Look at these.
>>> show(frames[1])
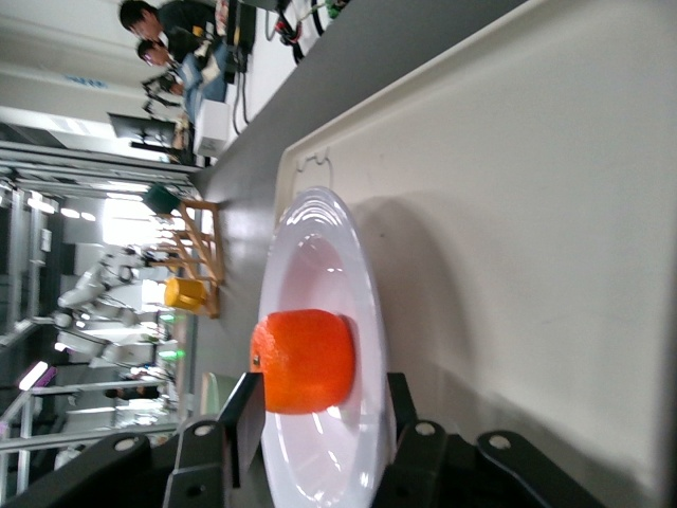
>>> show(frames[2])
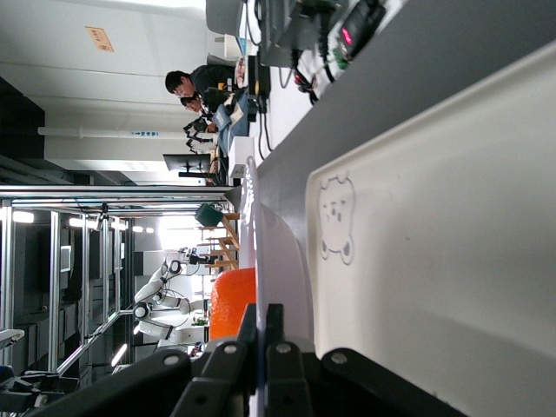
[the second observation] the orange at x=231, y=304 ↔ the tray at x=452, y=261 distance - 13.5 centimeters
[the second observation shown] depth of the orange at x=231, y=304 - 19.3 centimeters
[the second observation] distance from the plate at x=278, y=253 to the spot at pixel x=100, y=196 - 146.5 centimeters
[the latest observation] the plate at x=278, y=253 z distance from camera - 18.3 centimeters
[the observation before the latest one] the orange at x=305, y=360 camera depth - 23.3 centimeters
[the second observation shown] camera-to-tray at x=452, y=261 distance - 20.3 centimeters
